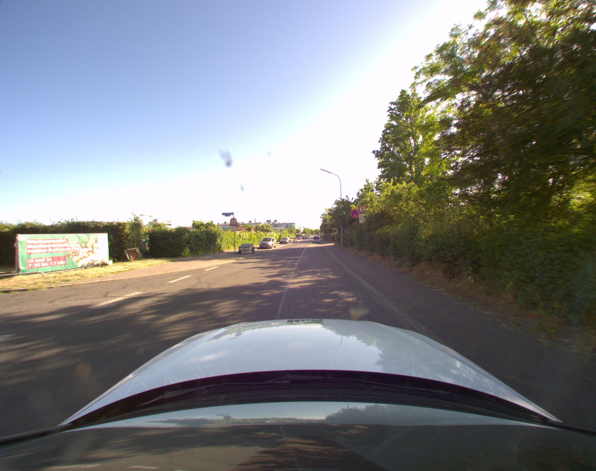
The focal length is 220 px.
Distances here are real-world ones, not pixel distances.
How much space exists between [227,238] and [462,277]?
23061 millimetres

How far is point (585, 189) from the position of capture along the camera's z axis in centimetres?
365

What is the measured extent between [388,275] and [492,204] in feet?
13.1

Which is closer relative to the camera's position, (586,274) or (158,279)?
(586,274)

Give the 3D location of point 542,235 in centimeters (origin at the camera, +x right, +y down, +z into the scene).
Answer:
(379, 3, 352)

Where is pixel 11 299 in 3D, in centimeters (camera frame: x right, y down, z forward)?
(-856, 189, 656)

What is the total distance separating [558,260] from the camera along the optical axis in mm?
3369

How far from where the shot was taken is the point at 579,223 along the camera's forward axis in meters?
3.14

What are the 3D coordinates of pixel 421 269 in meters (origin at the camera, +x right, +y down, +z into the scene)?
(3.86, 1.14, 7.22)

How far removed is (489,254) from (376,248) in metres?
7.39

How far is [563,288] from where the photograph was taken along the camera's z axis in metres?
3.32

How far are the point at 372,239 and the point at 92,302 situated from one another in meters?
11.9

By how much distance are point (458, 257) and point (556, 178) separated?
234cm

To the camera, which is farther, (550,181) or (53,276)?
(53,276)

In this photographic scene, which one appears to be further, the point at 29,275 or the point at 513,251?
the point at 29,275

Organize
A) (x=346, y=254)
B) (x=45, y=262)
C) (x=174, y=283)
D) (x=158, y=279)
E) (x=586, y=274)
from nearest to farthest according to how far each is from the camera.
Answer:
(x=586, y=274) → (x=174, y=283) → (x=158, y=279) → (x=45, y=262) → (x=346, y=254)

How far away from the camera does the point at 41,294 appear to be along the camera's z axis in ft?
23.1

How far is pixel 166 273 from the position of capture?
10485mm

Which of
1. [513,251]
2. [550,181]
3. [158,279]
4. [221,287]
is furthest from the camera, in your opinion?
[158,279]

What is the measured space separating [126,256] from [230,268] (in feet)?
28.7

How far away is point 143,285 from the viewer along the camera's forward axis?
310 inches

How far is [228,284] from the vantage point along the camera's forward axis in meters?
7.32

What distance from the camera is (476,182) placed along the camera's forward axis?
14.8 ft
